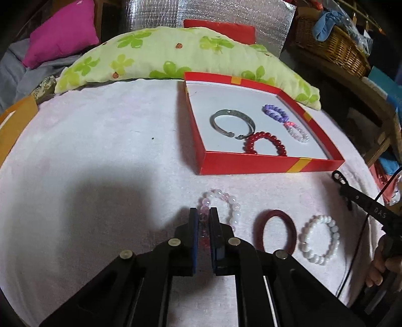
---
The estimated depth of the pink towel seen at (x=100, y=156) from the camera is 15.0 cm.
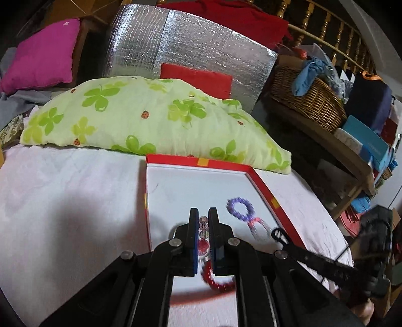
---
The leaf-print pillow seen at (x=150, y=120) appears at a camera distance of 31.6 cm.
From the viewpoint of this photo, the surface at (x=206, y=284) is 15.7 cm away.
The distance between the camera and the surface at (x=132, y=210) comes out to 21.7 cm.
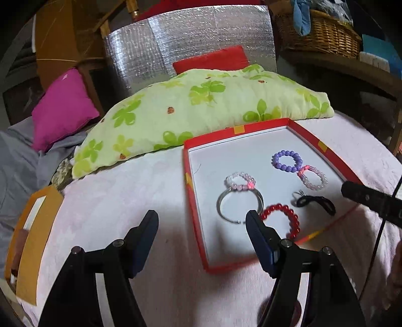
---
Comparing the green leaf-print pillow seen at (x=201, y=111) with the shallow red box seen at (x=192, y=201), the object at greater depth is the green leaf-print pillow.
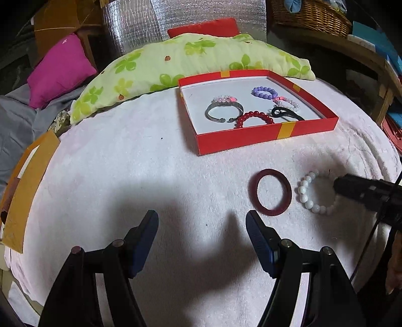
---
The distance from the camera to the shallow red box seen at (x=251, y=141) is 19.1 cm.
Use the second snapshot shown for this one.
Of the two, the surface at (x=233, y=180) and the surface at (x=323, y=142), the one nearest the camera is the surface at (x=233, y=180).
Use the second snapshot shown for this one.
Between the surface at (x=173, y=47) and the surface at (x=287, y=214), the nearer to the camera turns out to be the surface at (x=287, y=214).
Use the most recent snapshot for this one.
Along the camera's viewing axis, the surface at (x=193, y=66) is 35.3 cm out.
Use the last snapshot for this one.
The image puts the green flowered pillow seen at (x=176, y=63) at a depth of 34.6 cm.
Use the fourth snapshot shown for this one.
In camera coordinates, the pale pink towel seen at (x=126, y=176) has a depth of 19.1 cm.
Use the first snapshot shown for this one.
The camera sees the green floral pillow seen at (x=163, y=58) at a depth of 28.8 cm.
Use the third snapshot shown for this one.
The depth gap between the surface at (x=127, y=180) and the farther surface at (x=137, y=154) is 6.3 cm.
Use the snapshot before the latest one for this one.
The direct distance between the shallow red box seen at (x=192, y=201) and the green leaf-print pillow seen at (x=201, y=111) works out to 23.3 cm.
